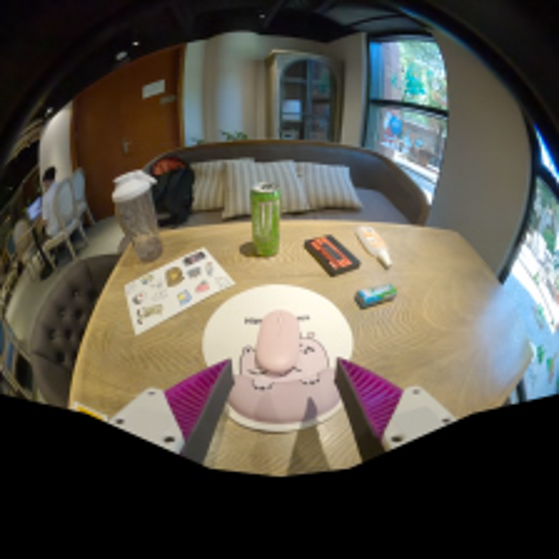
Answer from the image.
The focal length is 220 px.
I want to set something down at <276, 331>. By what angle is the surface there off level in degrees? 4 degrees
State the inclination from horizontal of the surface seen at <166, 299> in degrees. 1 degree
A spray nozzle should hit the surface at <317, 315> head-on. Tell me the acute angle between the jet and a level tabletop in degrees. 89 degrees
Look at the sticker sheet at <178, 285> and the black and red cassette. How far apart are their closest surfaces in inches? 6.9 inches
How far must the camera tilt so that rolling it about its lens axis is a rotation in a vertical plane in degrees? 44 degrees
